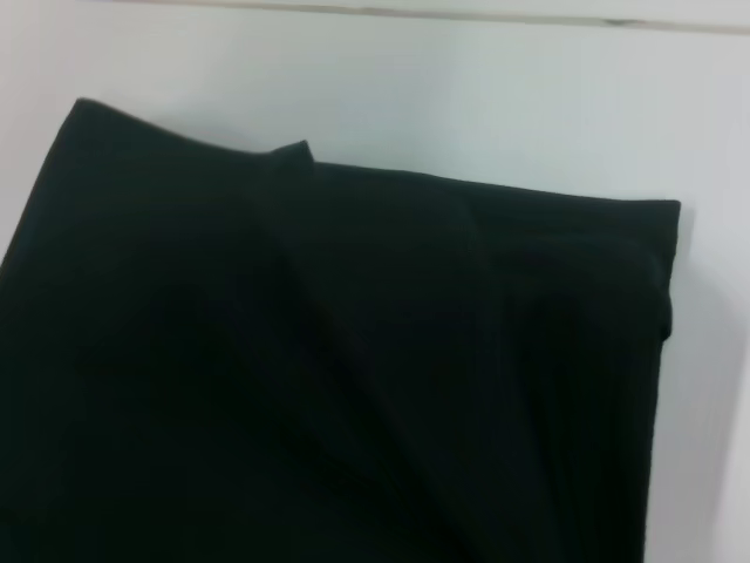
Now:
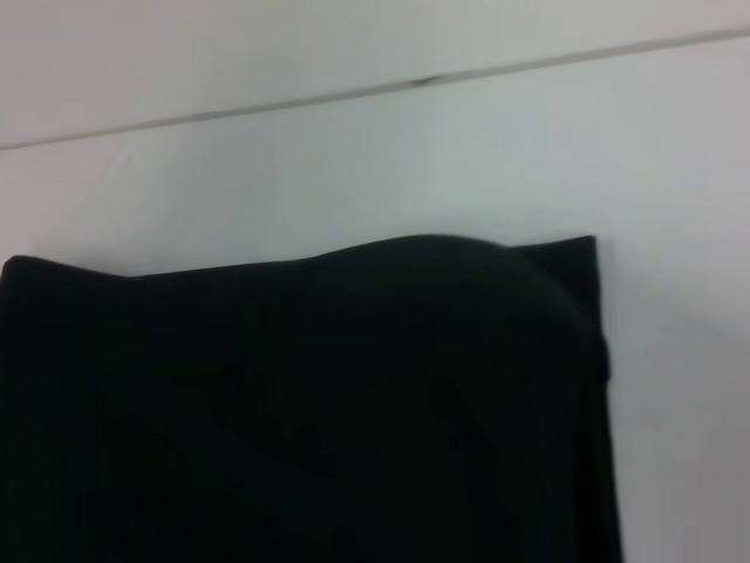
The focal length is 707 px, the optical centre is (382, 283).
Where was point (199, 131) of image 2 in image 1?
[364, 34]
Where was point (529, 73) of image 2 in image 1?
[729, 43]
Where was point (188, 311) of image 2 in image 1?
[336, 208]
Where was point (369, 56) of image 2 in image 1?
out of view
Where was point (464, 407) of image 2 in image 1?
[619, 357]
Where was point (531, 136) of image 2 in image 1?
[724, 106]
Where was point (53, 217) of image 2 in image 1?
[197, 88]
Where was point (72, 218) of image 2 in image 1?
[217, 94]
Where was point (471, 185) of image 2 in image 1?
[652, 142]
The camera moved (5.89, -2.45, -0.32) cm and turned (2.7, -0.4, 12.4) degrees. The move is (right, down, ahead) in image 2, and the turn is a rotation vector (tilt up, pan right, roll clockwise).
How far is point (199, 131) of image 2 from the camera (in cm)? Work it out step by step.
In image 1: (364, 34)
Lens distortion: small
With the camera's turn undone = (364, 34) rotated by (-2.7, 0.4, -12.4) degrees = (320, 80)
Parallax in x = 320 - 199 = 121 px
Pixels from centre = 320 - 382 = -62 px
Depth = (focal length * move right - pixels from centre * move ahead) / parallax = (707 * 5.89 - (-62) * (-0.32)) / 121 = (4164.23 - 19.84) / 121 = 4144.39 / 121 = 34.3 cm
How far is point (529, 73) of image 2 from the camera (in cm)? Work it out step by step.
In image 1: (729, 43)
Lens distortion: small
With the camera's turn undone = (729, 43) rotated by (-2.7, 0.4, -12.4) degrees = (674, 11)
Parallax in x = 674 - 529 = 145 px
Pixels from centre = 674 - 382 = 292 px
Depth = (focal length * move right - pixels from centre * move ahead) / parallax = (707 * 5.89 - 292 * (-0.32)) / 145 = (4164.23 - (-93.44)) / 145 = 4257.67 / 145 = 29.4 cm
